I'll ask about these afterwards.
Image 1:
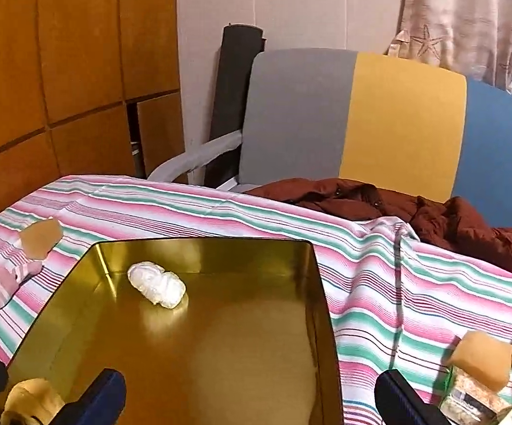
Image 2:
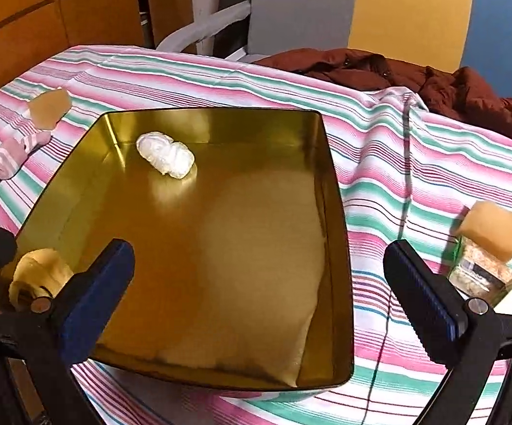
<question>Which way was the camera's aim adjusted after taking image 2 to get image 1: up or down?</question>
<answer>up</answer>
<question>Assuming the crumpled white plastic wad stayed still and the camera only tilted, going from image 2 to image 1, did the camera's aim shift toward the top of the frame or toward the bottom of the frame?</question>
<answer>toward the top of the frame</answer>
